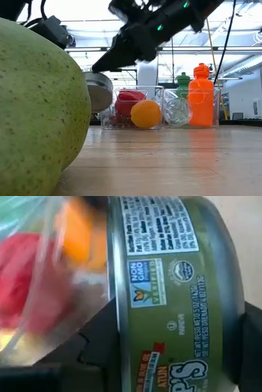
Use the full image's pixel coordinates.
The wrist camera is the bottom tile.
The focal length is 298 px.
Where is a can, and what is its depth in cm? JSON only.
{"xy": [168, 296], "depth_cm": 8.3}
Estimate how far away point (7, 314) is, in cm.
23.4
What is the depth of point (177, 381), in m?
0.084
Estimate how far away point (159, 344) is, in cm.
8.0
